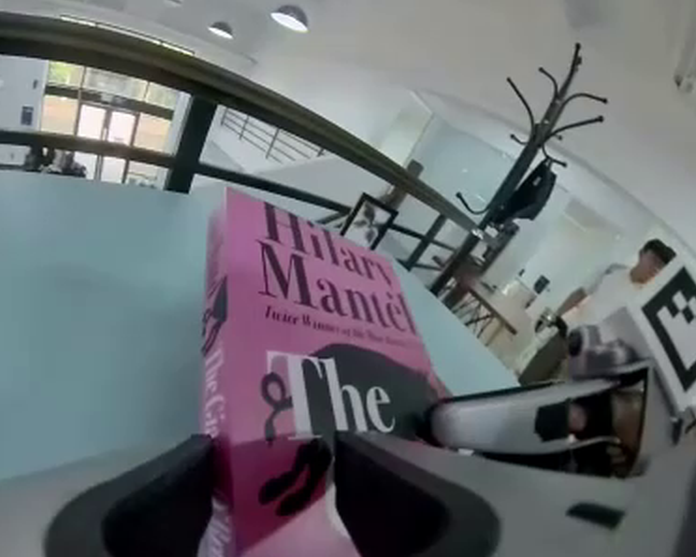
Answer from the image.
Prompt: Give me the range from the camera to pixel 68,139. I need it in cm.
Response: 37.2 cm

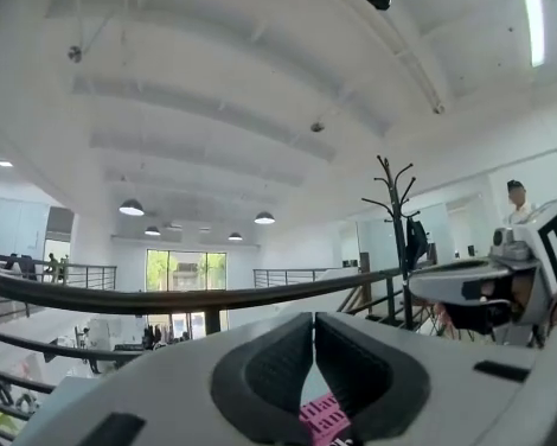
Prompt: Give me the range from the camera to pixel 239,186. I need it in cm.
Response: 543.2 cm

